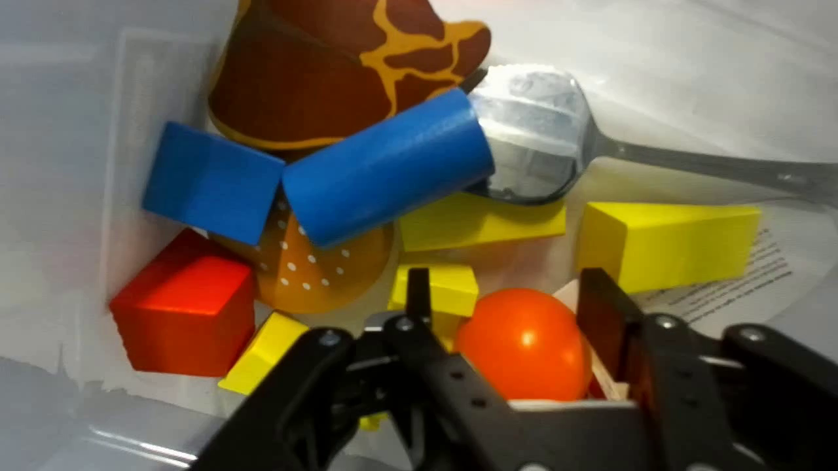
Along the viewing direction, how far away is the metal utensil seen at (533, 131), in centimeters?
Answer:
15.7 cm
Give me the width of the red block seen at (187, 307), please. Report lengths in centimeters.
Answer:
5.2 cm
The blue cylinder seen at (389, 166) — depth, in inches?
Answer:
5.3 in
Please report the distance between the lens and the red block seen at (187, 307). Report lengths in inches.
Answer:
5.9 in
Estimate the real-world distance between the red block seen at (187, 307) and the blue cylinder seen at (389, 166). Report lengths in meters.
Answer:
0.078 m
